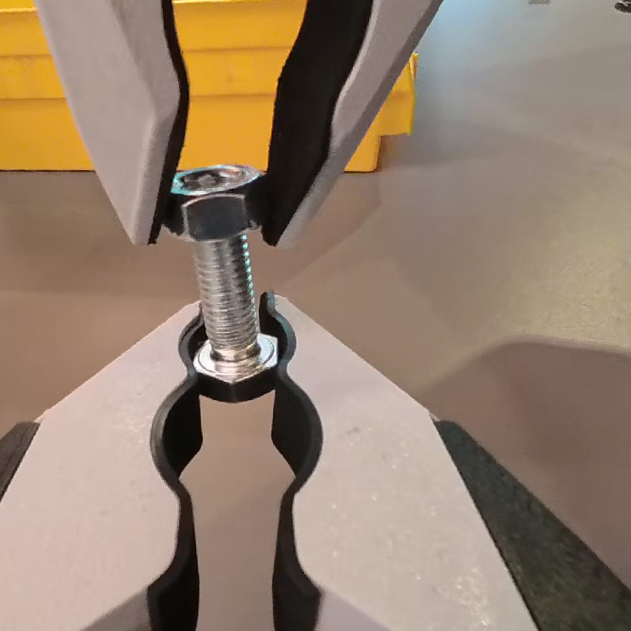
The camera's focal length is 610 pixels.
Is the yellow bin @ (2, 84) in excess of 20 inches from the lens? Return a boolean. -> false
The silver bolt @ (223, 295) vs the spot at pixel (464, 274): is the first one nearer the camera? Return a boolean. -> true
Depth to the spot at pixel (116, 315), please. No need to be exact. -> 12 inches
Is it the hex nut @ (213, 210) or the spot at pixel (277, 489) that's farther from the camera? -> the spot at pixel (277, 489)
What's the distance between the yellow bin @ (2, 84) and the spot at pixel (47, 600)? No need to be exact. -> 15 inches
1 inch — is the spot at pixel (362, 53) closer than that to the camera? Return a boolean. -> false
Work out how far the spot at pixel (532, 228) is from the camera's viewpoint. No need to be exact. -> 13 inches
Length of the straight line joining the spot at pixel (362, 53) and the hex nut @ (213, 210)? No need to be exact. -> 1 inch
